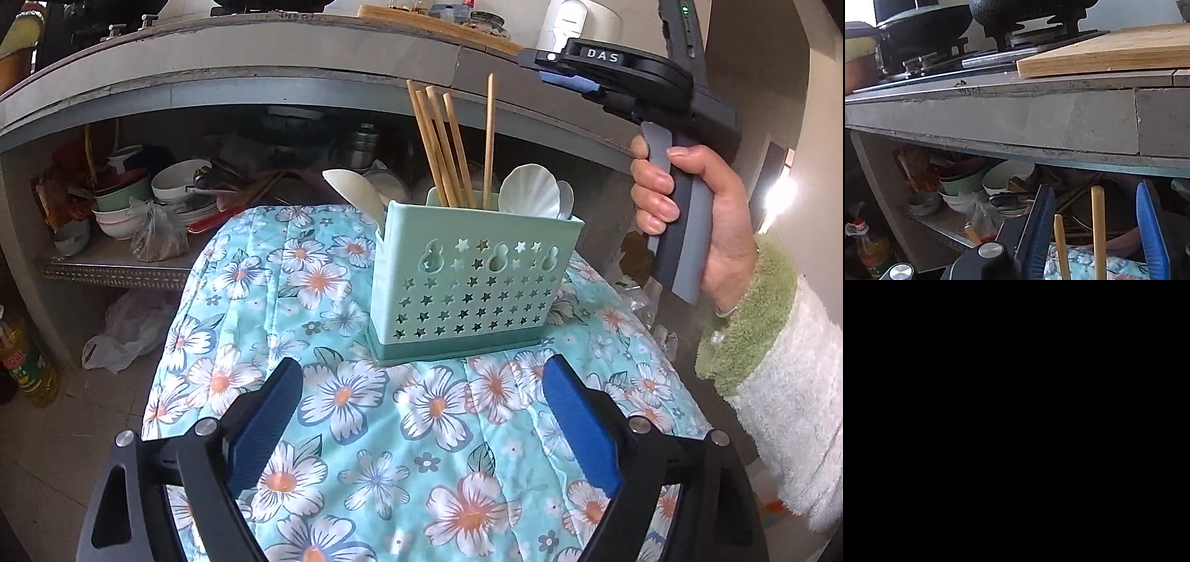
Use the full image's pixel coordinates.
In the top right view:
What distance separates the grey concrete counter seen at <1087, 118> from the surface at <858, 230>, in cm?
Roughly 111 cm.
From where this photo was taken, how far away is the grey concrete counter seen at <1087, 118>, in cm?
About 26 cm from the camera.
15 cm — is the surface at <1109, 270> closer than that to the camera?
No.
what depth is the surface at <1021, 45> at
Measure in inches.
Looks like 22 in.
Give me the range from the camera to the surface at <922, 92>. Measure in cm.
Somewhere near 43 cm.
